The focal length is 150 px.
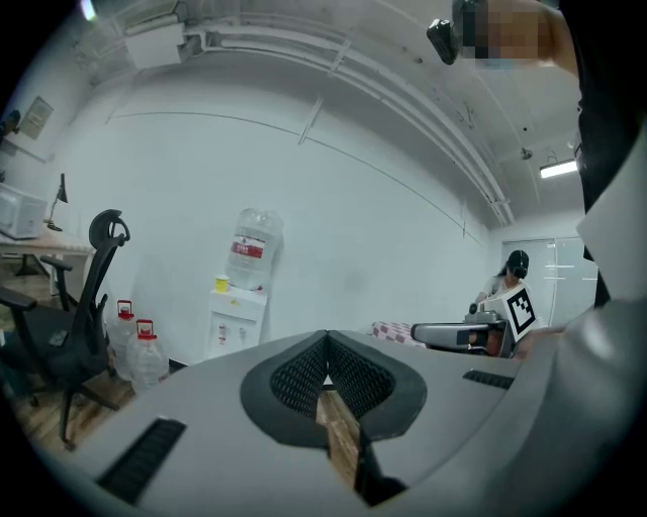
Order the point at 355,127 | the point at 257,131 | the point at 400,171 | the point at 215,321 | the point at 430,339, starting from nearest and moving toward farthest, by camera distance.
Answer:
the point at 430,339, the point at 215,321, the point at 257,131, the point at 355,127, the point at 400,171

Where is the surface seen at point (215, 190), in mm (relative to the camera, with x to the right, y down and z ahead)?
(-793, -491, 920)

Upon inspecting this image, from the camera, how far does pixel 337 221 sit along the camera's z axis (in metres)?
1.194

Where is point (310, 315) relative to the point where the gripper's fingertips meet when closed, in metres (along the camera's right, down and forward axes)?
(-0.113, 0.388, 0.999)

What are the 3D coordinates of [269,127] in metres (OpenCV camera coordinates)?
(-0.475, -1.120, 1.033)

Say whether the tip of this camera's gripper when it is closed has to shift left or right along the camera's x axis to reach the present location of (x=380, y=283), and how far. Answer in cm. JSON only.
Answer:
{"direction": "right", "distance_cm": 49.1}

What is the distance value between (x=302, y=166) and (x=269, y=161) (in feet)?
0.880

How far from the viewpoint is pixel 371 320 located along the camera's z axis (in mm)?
1270

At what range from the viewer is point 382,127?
1.421 metres

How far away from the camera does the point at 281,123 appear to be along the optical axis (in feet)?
3.467

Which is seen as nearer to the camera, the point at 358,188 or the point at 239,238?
the point at 239,238

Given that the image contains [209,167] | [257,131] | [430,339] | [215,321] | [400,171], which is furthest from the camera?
[400,171]

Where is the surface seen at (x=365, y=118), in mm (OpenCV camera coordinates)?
(464, -1589, 1348)

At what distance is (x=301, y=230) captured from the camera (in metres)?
1.109

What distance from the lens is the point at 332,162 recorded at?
120.0 cm

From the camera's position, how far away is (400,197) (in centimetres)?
142.9

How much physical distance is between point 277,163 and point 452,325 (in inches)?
52.83

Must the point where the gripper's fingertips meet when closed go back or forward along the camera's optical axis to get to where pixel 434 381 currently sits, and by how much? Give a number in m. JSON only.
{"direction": "back", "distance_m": 0.068}

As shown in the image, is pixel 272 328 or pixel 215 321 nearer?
pixel 215 321

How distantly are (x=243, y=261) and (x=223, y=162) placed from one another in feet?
2.771

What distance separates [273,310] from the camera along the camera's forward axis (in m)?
1.030

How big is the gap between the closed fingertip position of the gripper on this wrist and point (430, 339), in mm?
159

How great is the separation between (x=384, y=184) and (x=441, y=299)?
1553mm

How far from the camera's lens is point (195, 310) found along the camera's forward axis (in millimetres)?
860

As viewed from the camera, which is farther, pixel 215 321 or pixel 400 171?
pixel 400 171

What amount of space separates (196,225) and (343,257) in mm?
1122

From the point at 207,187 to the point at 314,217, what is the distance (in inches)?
33.34
